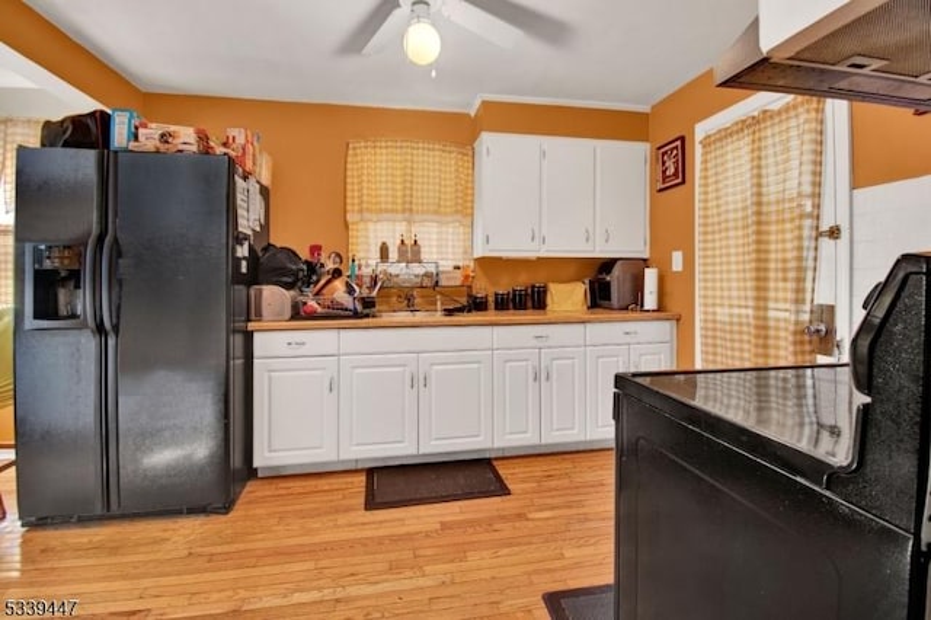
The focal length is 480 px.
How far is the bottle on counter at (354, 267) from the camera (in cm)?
333.0
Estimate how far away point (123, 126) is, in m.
2.248
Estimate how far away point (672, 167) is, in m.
3.264
